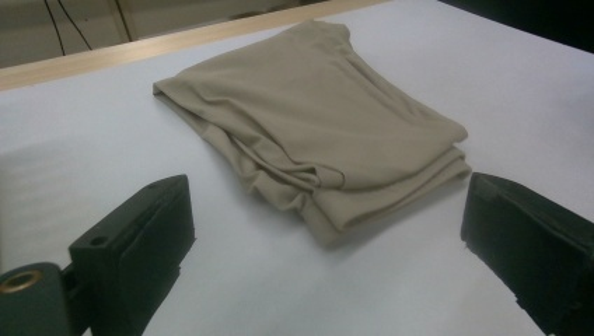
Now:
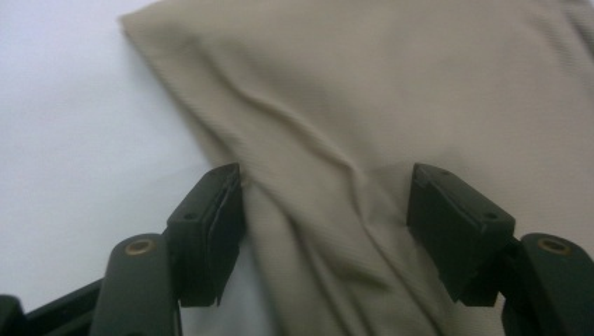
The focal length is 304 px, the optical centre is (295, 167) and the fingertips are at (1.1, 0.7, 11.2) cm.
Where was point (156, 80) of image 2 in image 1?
[171, 110]
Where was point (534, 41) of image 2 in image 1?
[331, 68]
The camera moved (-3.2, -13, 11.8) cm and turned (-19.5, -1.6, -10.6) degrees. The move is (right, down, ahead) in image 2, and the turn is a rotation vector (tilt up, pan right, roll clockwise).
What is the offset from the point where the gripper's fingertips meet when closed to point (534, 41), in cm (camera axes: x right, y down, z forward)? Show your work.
In image 1: (331, 68)
Lens distortion: small
Corrected for the turn = (331, 68) rotated by (19.5, 1.6, 10.6) degrees = (380, -55)
Parallax in x = 380 - 534 = -154 px
Pixels from centre = 380 - 295 = 85 px
Depth = (focal length * move right - pixels from centre * move ahead) / parallax = (304 * (-3.2) - 85 * 11.8) / (-154) = (-972.8 - 1003) / (-154) = -1975.8 / (-154) = 12.8 cm
Right of the camera ~ 10.2 cm
Down from the camera ~ -5.4 cm
From the fingertips = (right, down, depth) - fingertips = (10.2, -5.4, 12.8) - (1.1, 0.7, 11.2) = (9.1, -6.1, 1.6) cm
Is that point where the fingertips would close? no
